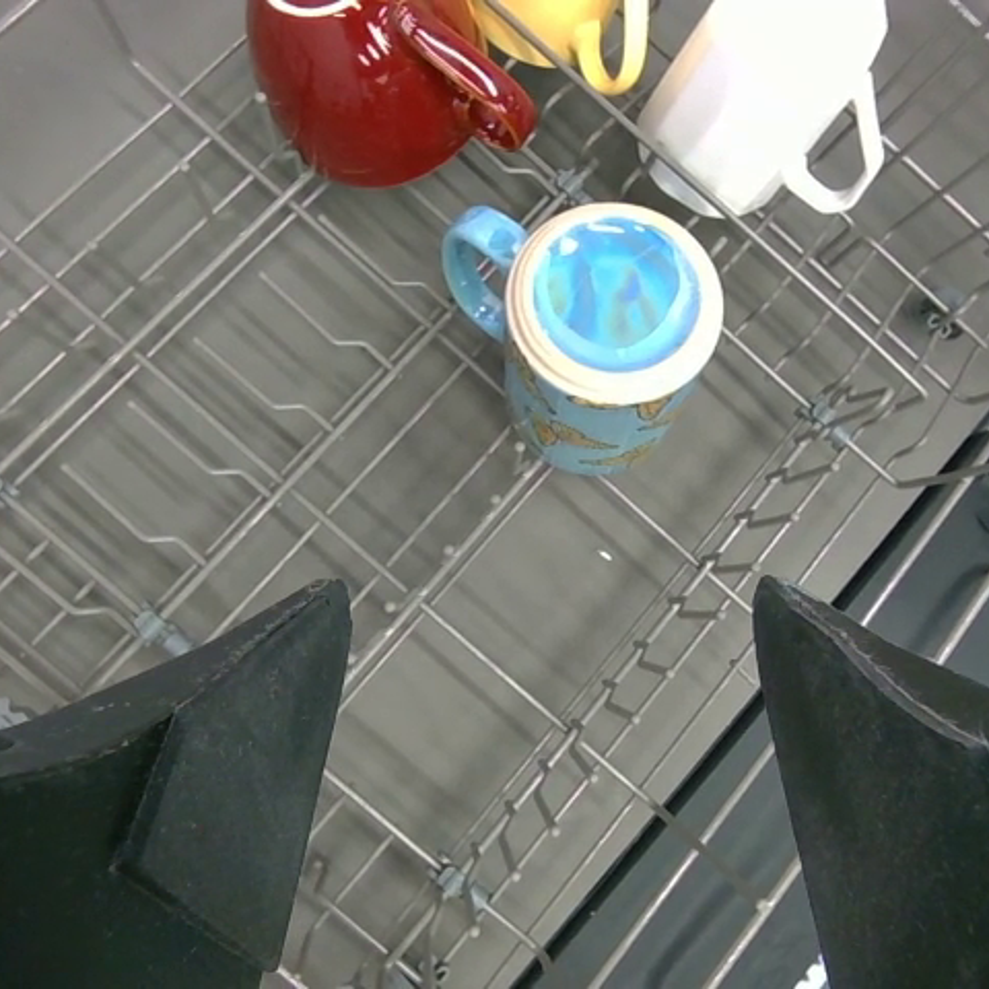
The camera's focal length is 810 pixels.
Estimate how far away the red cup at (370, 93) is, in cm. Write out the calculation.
Real span ≈ 11.7 cm
Edges: (266, 93), (526, 93)
Span in pixels = 526 - 266 = 260 px
Distance from the camera = focal length · real span / span in pixels = 810 · 11.7 / 260 = 36.5 cm
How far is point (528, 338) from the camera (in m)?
0.301
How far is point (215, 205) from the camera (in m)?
0.429
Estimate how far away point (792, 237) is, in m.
0.488
